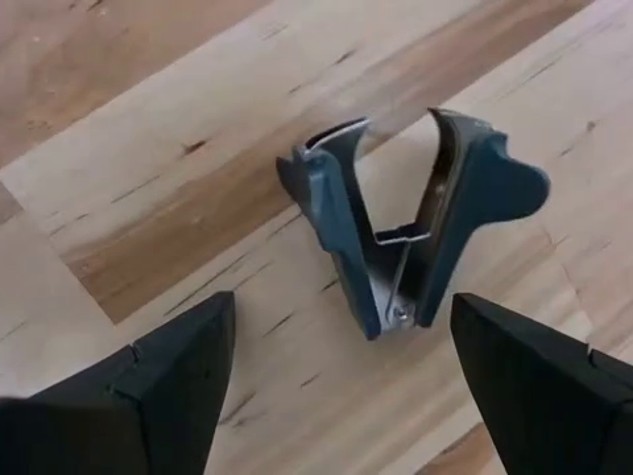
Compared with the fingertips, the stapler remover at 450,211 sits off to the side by 2.3 centimetres to the right.
